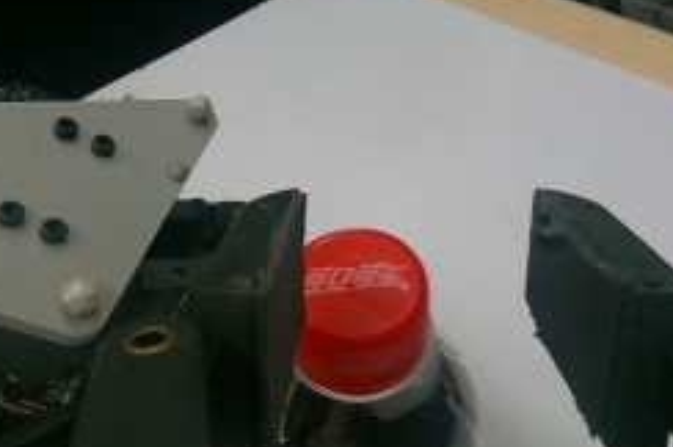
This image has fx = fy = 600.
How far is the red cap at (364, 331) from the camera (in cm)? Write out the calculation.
Real span ≈ 3.5 cm
Endpoints: (364, 230), (364, 395)
Apparent span = 395 - 230 = 165 px
Distance = focal length * real span / apparent span = 600 * 3.5 / 165 = 12.7 cm
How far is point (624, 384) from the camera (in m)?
0.08
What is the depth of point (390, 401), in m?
0.13
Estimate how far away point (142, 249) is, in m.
0.11
